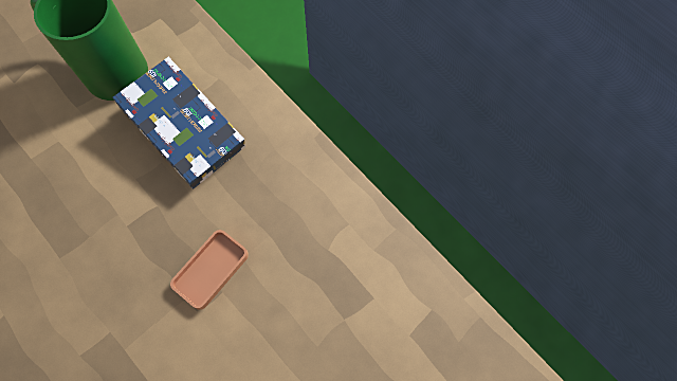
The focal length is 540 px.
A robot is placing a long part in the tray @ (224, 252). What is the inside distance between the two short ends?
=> 0.068 meters
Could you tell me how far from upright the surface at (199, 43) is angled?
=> 90 degrees
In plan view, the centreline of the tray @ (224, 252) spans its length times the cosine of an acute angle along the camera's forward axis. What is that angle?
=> 37 degrees
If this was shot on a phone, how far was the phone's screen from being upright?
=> 69 degrees
